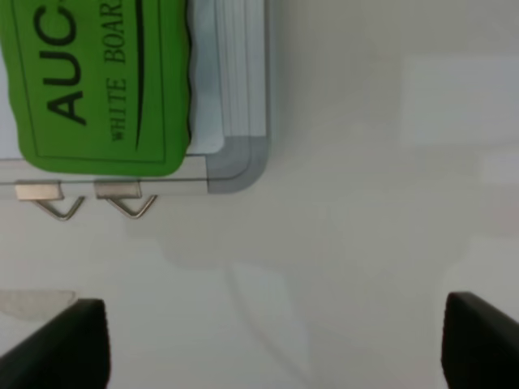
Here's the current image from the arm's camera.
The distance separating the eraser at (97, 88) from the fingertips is 9.9 centimetres.
